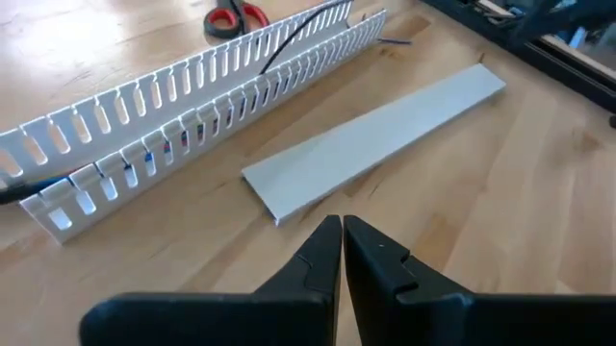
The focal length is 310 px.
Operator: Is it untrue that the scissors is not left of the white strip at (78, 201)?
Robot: no
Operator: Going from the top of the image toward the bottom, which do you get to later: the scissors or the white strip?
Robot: the white strip
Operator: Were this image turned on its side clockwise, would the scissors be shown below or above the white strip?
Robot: below
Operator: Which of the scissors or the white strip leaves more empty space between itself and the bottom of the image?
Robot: the scissors
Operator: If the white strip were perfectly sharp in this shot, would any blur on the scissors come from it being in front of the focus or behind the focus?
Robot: behind the focus
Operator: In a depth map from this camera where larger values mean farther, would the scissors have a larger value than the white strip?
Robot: yes
